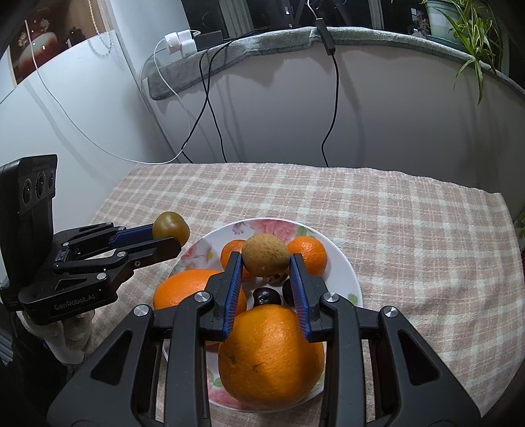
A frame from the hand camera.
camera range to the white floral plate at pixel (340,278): 0.15 m
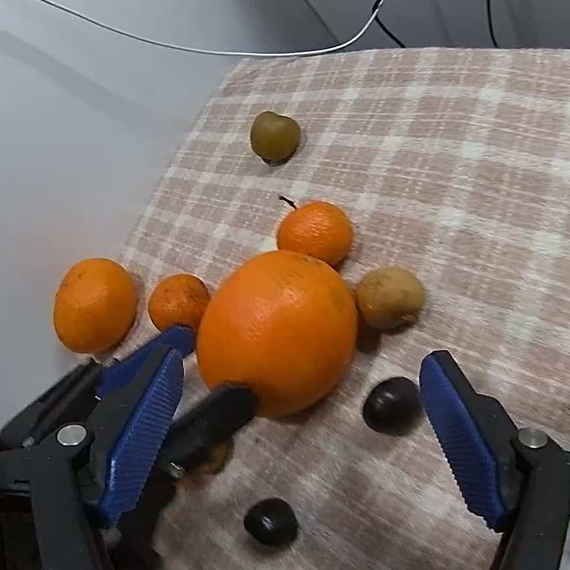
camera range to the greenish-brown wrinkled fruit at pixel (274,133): 0.25 m
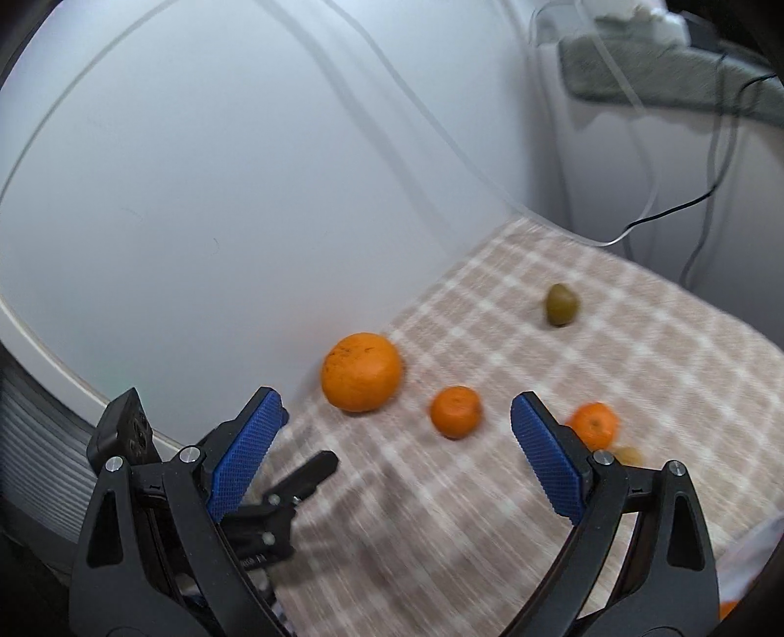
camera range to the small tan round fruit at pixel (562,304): 0.21 m
